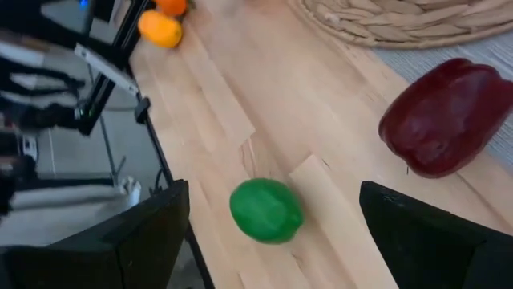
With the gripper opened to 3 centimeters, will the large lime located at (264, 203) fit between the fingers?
nope
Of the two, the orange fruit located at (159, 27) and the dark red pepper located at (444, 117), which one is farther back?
orange fruit
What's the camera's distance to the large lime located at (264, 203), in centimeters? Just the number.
26.5
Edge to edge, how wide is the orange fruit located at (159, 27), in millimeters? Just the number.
51
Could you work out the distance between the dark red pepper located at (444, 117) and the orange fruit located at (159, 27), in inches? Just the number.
18.1
